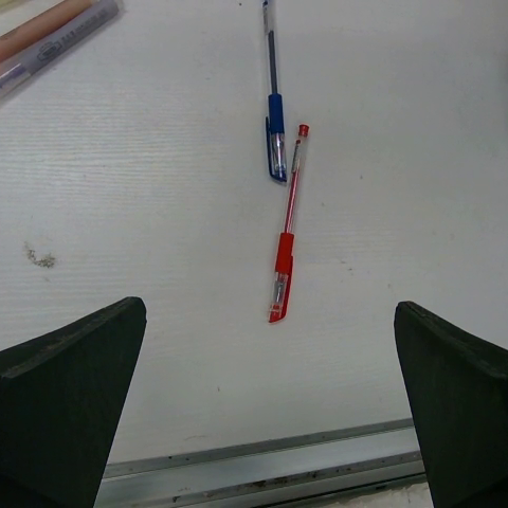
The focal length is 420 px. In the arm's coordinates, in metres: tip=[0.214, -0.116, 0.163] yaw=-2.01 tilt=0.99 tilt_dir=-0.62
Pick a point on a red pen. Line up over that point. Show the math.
Red pen: at (285, 258)
Spot straight below the gripper: (218, 300)
Gap right in the image ≈ 0.046 m
Gap up in the image ≈ 0.031 m
Image right, in the arm's axes = (cos(yaw), sin(yaw)) = (cos(-2.01), sin(-2.01)) = (-0.425, -0.905)
Image up, in the arm's axes = (-sin(yaw), cos(yaw)) = (0.905, -0.425)
Move = gap right * image right + gap up * image up = 0.046 * (-0.425, -0.905) + 0.031 * (0.905, -0.425) = (0.009, -0.055) m
Target = tip + move = (0.214, -0.116) + (0.009, -0.055) = (0.223, -0.171) m
Length of the move = sqrt(0.009^2 + (-0.055)^2) = 0.056 m
Already lined up (within 0.02 m)? 0.056 >= 0.02, so no
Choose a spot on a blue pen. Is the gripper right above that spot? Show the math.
Blue pen: at (276, 115)
Spot straight below the gripper: (218, 300)
Gap right in the image ≈ 0.039 m
Gap up in the image ≈ 0.134 m
Image right, in the arm's axes = (cos(yaw), sin(yaw)) = (cos(-2.01), sin(-2.01)) = (-0.425, -0.905)
Image up, in the arm's axes = (-sin(yaw), cos(yaw)) = (0.905, -0.425)
Move = gap right * image right + gap up * image up = 0.039 * (-0.425, -0.905) + 0.134 * (0.905, -0.425) = (0.105, -0.092) m
Target = tip + move = (0.214, -0.116) + (0.105, -0.092) = (0.319, -0.208) m
Length of the move = sqrt(0.105^2 + (-0.092)^2) = 0.140 m
Lined up (within 0.02 m)? 0.140 >= 0.02, so no
